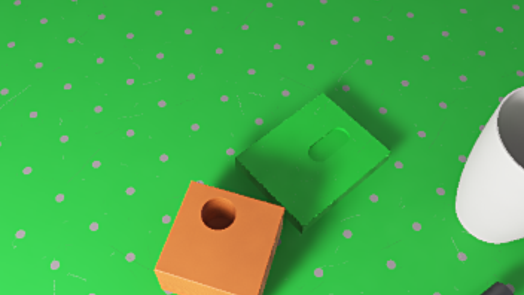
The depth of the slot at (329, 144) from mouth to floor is 0.3 centimetres.
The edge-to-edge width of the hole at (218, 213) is 2.6 centimetres.
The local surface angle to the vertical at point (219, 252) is 90°.
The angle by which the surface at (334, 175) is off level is 0°.
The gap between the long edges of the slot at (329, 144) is 1.8 centimetres.
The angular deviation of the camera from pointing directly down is 31°.
